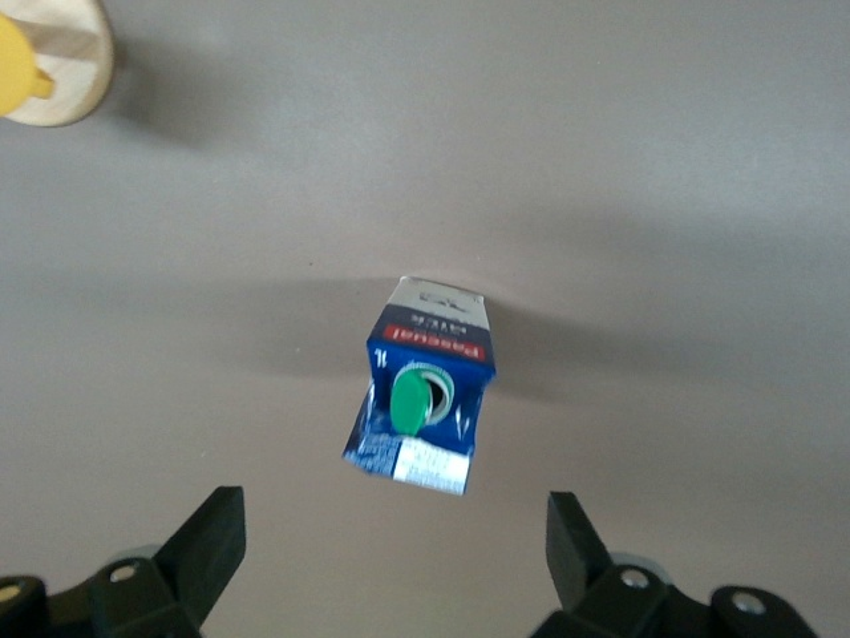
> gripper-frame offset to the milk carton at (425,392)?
Right 8 millimeters / up 19 millimeters / forward 98 millimeters
